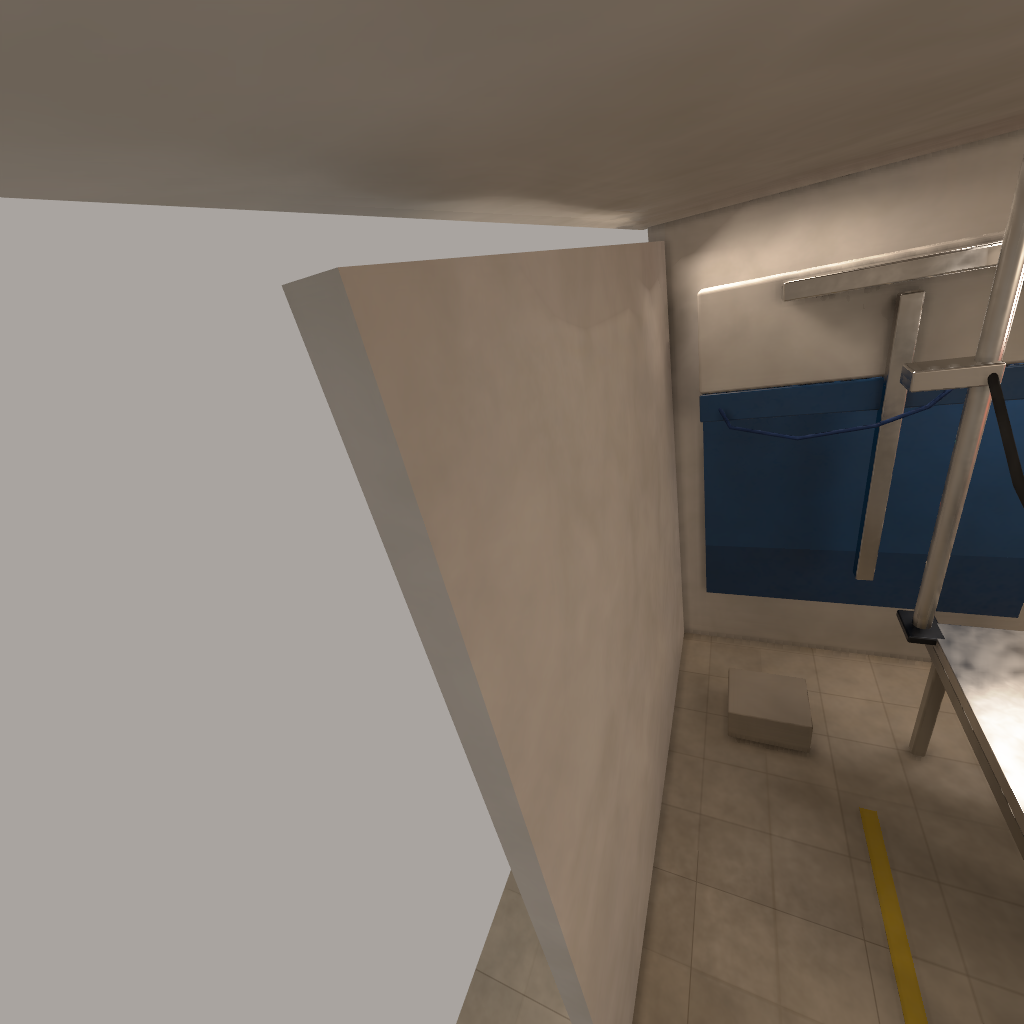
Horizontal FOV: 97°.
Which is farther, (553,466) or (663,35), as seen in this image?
(553,466)

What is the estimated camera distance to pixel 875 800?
89.31 inches

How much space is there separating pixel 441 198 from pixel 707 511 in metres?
2.702

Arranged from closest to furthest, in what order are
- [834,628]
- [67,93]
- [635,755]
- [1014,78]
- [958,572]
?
1. [67,93]
2. [1014,78]
3. [635,755]
4. [958,572]
5. [834,628]

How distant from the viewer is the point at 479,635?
2.205 feet

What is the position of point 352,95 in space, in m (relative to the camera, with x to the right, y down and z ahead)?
(-0.104, -0.272, 0.292)

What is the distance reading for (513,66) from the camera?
30.4 cm

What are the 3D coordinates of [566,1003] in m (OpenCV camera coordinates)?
(0.154, 1.390, 1.268)

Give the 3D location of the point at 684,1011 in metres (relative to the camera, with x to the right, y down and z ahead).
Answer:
(0.683, 1.978, 1.776)

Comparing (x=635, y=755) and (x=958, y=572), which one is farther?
(x=958, y=572)

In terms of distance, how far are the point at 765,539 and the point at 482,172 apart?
9.513 feet

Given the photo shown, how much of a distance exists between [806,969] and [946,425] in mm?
2501

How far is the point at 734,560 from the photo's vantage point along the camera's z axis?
3012mm

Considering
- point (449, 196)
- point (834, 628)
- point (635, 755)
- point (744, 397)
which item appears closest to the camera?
point (449, 196)

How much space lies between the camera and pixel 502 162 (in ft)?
1.728

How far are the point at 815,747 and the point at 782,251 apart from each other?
8.749 ft

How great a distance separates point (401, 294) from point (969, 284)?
240.0 cm

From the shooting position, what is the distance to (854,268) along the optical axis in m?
1.830

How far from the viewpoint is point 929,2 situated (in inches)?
14.15

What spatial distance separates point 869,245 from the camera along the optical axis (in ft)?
6.716

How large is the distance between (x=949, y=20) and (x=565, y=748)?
1199 mm

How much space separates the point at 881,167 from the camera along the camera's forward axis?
191.6cm

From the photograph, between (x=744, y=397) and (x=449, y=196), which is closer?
(x=449, y=196)
